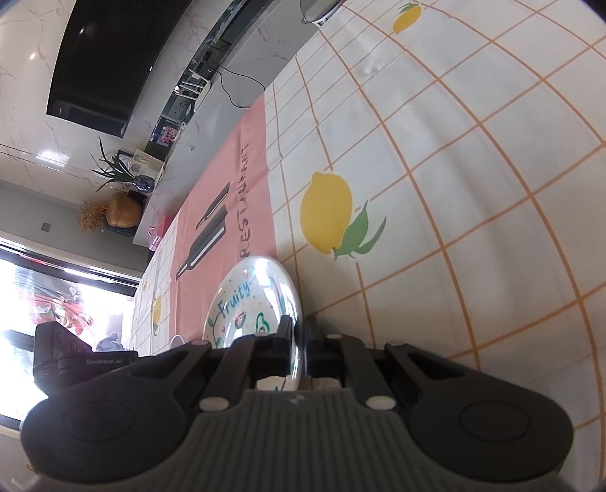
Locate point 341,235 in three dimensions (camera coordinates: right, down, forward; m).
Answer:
(0.026, -0.012, 0.172)

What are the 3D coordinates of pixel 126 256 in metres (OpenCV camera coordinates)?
(-1.727, 0.012, 2.481)

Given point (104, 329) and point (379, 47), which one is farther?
point (104, 329)

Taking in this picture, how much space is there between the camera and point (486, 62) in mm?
108

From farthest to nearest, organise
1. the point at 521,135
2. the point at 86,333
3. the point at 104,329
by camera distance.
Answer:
the point at 104,329
the point at 86,333
the point at 521,135

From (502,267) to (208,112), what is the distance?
1.73 m

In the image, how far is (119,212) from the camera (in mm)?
2107

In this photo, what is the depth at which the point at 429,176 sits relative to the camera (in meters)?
0.13

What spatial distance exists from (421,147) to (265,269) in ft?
0.42

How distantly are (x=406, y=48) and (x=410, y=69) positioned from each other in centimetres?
2.8

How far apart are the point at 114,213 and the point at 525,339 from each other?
2.65 metres

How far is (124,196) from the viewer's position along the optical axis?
215.8cm

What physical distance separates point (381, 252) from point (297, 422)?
0.11 meters

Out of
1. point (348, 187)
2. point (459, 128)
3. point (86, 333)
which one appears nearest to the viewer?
point (459, 128)

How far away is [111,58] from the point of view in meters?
1.09

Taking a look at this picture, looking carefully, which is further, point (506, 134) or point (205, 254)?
point (205, 254)

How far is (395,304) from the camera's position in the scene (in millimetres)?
130

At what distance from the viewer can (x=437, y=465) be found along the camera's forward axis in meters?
0.04

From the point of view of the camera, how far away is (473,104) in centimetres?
11.5

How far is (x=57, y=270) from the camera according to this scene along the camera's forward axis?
2.04 meters

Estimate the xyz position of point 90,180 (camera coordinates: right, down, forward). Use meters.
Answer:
(-1.831, -0.652, 1.944)

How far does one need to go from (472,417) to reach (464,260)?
3.08 inches

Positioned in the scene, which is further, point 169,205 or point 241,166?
point 169,205
